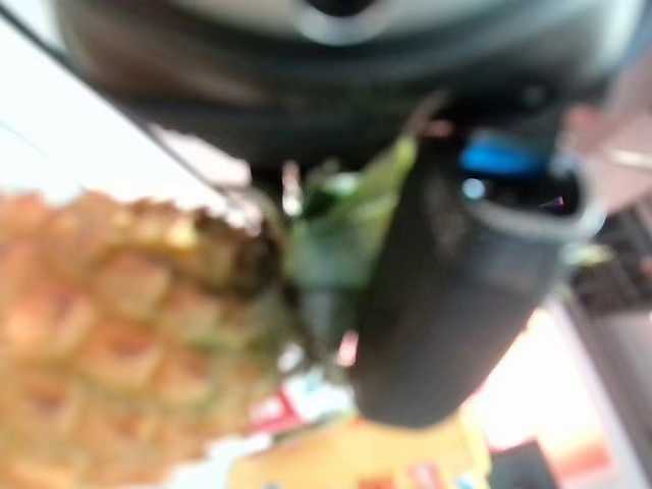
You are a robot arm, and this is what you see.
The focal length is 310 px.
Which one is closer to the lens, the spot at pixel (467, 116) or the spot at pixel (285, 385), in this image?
Looks like the spot at pixel (467, 116).

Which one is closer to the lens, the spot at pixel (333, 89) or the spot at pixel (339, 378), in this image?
Looks like the spot at pixel (333, 89).

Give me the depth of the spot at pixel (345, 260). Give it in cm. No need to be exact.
About 7 cm.

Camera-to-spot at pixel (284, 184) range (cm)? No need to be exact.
The spot at pixel (284, 184) sits about 7 cm away.

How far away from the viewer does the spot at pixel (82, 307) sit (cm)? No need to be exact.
Approximately 6 cm.

